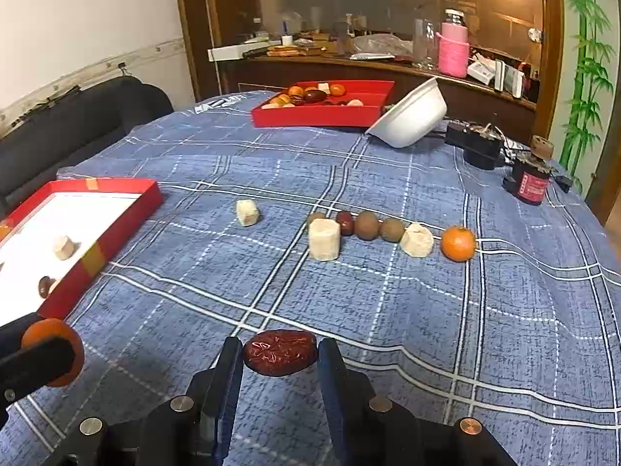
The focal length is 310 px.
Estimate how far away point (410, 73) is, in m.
0.61
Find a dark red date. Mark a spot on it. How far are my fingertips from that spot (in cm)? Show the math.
Where the fingertips would meet: at (280, 358), depth ≈ 12.9 cm
Dark red date: at (272, 353), depth ≈ 11.6 cm
Ahead = object depth - fingertip depth = 11.6 - 12.9 = -1.3 cm
Right of the fingertips ≈ -0.3 cm
Down from the fingertips ≈ -0.6 cm
Straight-line distance = √(ahead² + right² + down²) = √((-1.3)² + (-0.3)² + (-0.6)²) = 1.5 cm
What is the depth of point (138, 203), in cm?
30.6
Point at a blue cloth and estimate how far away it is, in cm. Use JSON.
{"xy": [523, 337], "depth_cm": 17.2}
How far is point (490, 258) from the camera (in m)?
0.23
